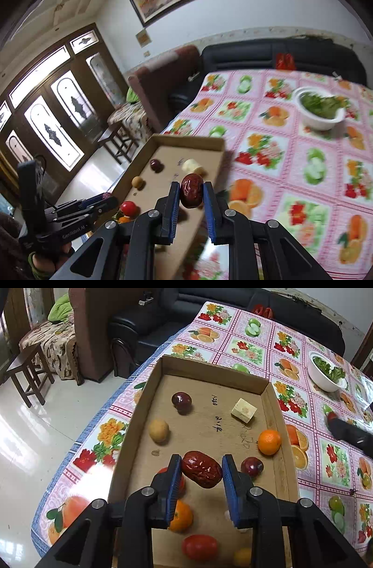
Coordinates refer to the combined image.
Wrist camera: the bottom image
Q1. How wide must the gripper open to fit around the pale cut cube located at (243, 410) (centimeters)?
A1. 3.3

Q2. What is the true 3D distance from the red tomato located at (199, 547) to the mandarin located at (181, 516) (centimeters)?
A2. 3.6

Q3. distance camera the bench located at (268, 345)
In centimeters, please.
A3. 44.7

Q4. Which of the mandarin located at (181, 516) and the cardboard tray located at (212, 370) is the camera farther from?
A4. cardboard tray

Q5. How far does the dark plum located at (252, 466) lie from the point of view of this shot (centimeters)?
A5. 19.4

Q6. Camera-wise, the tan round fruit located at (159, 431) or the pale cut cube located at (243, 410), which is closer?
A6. tan round fruit

